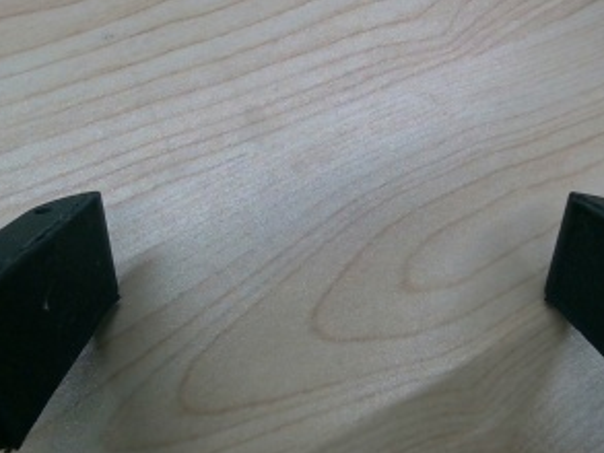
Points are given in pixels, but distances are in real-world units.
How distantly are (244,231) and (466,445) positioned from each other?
0.225 ft

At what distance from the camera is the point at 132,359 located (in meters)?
0.098

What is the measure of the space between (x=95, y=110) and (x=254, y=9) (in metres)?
0.054

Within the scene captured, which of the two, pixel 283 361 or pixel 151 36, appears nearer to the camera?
pixel 283 361

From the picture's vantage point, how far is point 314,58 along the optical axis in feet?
0.414

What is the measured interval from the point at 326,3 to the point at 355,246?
76 mm

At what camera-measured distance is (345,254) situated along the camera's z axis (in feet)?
0.353

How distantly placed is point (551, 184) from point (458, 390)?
0.192 ft

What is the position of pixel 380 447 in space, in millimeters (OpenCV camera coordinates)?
(17, 47, 94)

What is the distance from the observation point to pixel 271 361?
9.9 centimetres

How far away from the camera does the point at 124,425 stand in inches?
3.70

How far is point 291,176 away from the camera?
0.112 m

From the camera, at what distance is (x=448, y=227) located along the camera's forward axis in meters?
0.111

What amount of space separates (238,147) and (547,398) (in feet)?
0.306

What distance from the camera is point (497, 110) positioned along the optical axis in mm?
122

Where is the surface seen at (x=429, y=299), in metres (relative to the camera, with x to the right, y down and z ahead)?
(0.030, 0.017, 0.105)

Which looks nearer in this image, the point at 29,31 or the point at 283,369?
the point at 283,369

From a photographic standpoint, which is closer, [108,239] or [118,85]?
[108,239]

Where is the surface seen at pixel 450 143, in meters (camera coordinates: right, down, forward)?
(0.039, -0.022, 0.119)

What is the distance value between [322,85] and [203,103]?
0.107 ft

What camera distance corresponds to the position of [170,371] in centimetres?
9.8
